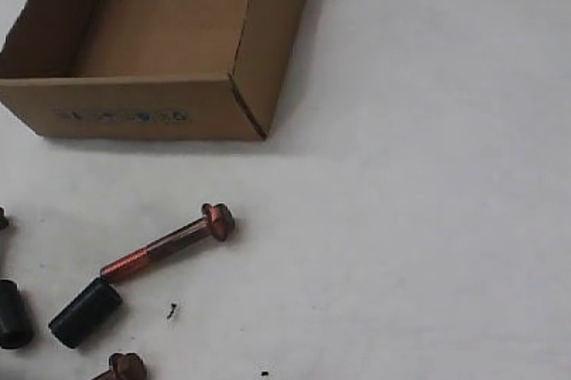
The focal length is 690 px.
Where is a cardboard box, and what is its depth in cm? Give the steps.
Location: (139, 41)
Opposite edges: (6, 41), (293, 41)
Span in the image = 293 - 6 = 287 px
Real span ~ 16.3 cm
Depth = focal length * real span / span in the image = 690 * 16.3 / 287 = 39.2 cm
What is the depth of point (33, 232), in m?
0.384
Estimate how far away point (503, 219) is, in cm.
29.2
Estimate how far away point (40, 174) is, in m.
0.400
